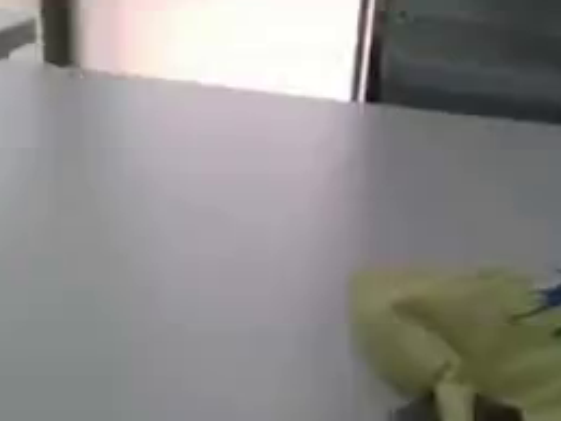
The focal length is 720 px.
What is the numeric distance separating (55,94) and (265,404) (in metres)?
0.362

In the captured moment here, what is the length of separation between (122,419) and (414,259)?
15.1 centimetres

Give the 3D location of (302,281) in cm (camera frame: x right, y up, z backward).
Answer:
(1.0, -2.9, -29.4)

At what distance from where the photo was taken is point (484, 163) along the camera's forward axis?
1.461 ft

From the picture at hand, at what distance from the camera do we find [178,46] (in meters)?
1.738

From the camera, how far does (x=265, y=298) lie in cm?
28.0

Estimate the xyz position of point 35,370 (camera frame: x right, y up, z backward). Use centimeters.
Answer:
(-7.4, -4.9, -23.5)

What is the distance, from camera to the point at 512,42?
4.198ft

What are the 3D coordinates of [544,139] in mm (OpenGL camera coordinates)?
(195, 53, -507)

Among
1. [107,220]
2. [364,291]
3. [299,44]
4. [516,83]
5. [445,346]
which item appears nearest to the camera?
[445,346]

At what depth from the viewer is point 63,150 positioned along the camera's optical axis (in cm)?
42.3

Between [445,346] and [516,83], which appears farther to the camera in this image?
[516,83]

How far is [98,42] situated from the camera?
176.8 cm

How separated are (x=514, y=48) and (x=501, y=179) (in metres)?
0.893

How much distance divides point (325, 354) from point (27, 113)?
1.002 feet

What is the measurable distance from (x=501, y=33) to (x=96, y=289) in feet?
3.966

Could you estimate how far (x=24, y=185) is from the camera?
0.373 metres

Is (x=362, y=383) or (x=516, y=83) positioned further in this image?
(x=516, y=83)

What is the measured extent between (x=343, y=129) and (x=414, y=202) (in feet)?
0.434

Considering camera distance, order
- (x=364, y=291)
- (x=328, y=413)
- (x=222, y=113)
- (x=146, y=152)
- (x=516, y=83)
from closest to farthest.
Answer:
(x=328, y=413)
(x=364, y=291)
(x=146, y=152)
(x=222, y=113)
(x=516, y=83)

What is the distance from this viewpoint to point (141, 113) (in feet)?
1.621

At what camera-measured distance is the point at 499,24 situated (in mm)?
1410

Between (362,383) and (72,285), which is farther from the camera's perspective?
(72,285)
